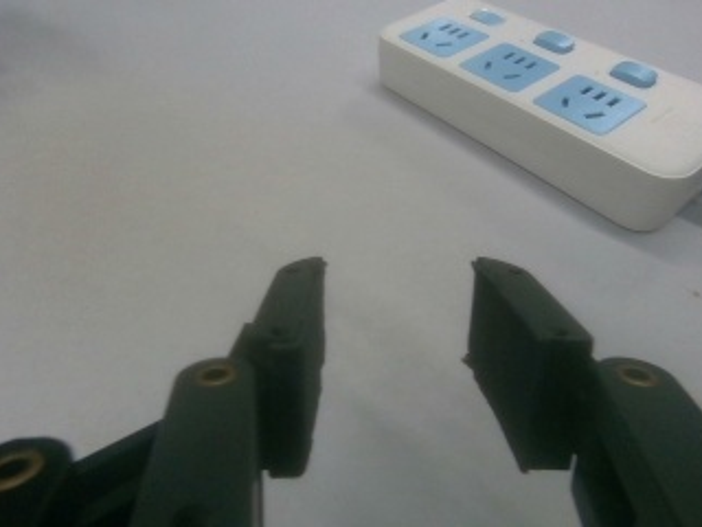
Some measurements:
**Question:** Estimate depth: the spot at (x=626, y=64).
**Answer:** Around 0.209 metres

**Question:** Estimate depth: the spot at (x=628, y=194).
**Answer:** Around 0.178 metres

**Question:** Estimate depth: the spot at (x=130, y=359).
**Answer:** Around 0.163 metres

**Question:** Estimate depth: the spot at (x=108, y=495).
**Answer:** Around 0.062 metres

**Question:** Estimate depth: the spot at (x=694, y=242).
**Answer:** Around 0.183 metres

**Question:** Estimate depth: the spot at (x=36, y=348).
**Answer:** Around 0.167 metres

